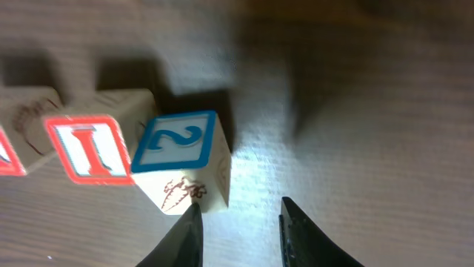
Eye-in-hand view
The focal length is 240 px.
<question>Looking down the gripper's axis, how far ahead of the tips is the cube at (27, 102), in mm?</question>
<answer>Around 23 mm to go.</answer>
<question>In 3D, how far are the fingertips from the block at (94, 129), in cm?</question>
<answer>Something like 6.2 cm.</answer>
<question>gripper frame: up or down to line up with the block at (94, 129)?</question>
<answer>It's up in the gripper's frame.</answer>
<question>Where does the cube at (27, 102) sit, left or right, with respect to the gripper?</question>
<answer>Left, I think.</answer>
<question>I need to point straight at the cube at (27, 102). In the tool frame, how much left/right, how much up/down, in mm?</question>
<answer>The gripper should go 87 mm to the left and 41 mm up.</answer>
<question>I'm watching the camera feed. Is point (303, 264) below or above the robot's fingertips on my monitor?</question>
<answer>Point (303, 264) appears below the robot's fingertips in the image.</answer>
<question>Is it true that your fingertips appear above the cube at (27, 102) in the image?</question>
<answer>No.</answer>
